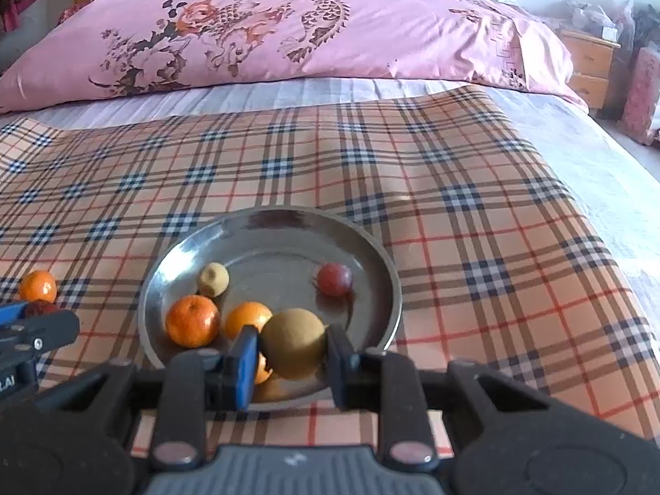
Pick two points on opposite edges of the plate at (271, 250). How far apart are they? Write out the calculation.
Real size ≈ 21.3 cm
Edge pixels: (141, 292), (396, 272)
Size in the image = √((396 - 141)² + (292 - 272)²) = 256 px
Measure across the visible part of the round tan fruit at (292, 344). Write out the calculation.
Real size ≈ 2.0 cm
Edge pixels: (264, 348), (324, 340)
Size in the image = √((324 - 264)² + (348 - 340)²) = 61 px
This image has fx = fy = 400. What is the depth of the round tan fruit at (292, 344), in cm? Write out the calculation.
Depth = focal length × real size / size in the image = 400 × 2.0 / 61 = 13.1 cm
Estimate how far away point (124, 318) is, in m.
0.33
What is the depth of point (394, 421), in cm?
6.6
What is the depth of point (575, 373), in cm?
22.7
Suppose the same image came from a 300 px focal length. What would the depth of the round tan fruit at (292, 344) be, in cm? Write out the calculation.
Depth = focal length × real size / size in the image = 300 × 2.0 / 61 = 9.8 cm
